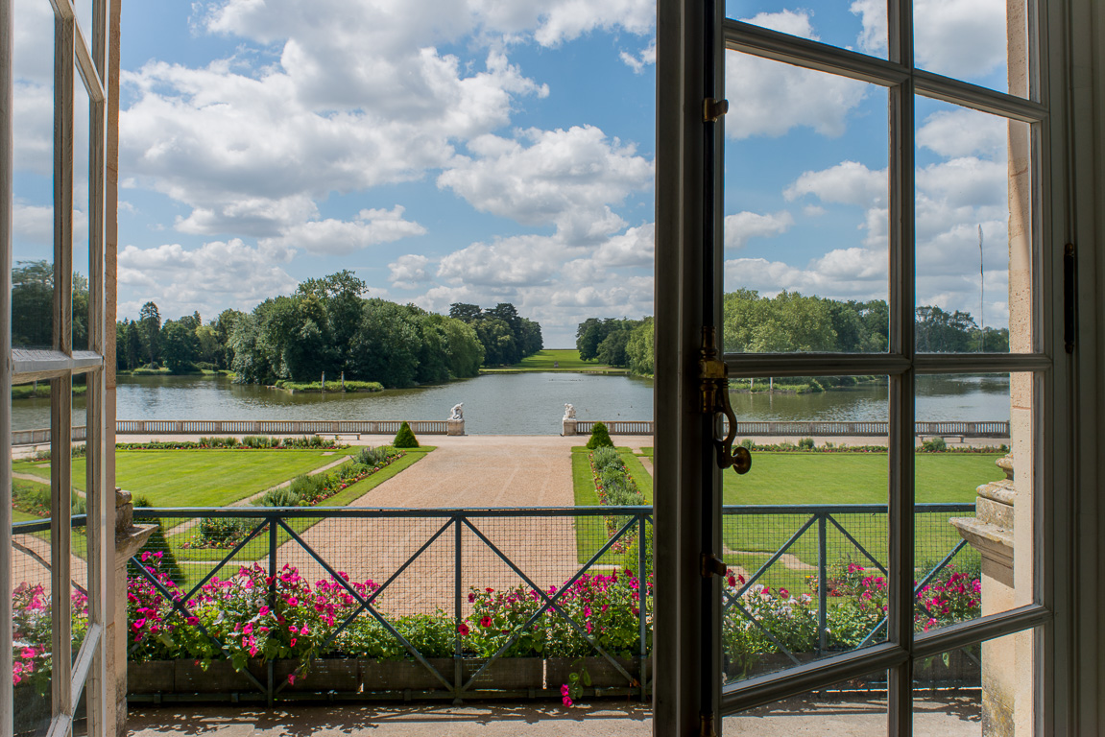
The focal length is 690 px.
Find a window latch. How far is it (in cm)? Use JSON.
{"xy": [719, 404], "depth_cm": 86.6}
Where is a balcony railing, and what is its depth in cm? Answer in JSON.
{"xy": [456, 597], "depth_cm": 285.1}
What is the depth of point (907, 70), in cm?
97.0
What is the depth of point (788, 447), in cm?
103.0
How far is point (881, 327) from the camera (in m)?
0.974
